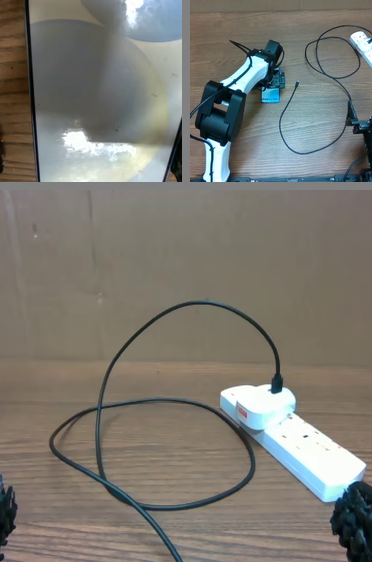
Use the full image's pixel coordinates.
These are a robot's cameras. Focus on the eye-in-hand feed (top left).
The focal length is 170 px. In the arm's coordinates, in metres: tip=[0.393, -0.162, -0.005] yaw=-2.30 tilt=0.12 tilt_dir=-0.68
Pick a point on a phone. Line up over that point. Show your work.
Phone: pixel (91, 156)
Spot straight below the gripper: (79, 149)
Error right in the picture ~ 0.006 m
Error up in the picture ~ -0.004 m
Picture right, in the arm's axes = (cos(yaw), sin(yaw)) = (cos(-2.30), sin(-2.30)) = (-0.666, -0.746)
Picture up, in the arm's axes = (-sin(yaw), cos(yaw)) = (0.746, -0.666)
Move = error right * picture right + error up * picture up = 0.006 * (-0.666, -0.746) + (-0.004) * (0.746, -0.666) = (-0.007, -0.002) m
Goal = tip + move = (0.393, -0.162) + (-0.007, -0.002) = (0.386, -0.164) m
Distance to move = sqrt((-0.007)**2 + (-0.002)**2) = 0.007 m
Lined up before the move (within 0.02 m)? 0.007 < 0.02, so yes
